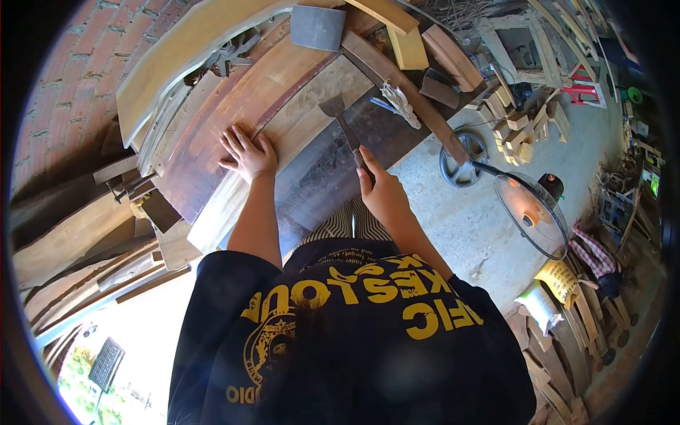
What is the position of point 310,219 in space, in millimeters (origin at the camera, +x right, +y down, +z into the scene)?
(-83, 15, 558)

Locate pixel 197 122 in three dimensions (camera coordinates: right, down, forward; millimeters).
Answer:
(-359, -226, 420)

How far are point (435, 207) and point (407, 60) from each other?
1.21 meters

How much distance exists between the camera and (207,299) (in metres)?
0.18

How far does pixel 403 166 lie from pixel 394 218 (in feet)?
3.33

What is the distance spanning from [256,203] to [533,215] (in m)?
0.92

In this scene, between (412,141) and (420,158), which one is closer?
(412,141)

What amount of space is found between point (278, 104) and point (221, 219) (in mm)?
338

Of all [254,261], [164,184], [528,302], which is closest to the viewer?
[254,261]

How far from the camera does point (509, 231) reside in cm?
159.1

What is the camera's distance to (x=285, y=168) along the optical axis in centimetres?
50.1

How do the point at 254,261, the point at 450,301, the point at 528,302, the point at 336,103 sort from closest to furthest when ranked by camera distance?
the point at 450,301
the point at 254,261
the point at 336,103
the point at 528,302

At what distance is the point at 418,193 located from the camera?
137.0cm

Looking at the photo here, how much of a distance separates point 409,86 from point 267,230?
422 mm

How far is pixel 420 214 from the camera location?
1431mm

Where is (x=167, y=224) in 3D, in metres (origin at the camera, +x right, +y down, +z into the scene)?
(-0.704, 0.043, 0.668)

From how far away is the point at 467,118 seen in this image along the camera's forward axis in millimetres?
1162

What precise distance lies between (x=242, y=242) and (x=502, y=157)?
1765 mm

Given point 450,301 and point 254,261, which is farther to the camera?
point 254,261

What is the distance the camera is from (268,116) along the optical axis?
17.09 inches

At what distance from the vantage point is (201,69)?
371mm

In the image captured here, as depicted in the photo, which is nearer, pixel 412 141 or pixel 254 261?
pixel 254 261

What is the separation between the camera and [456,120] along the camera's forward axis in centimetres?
115.5
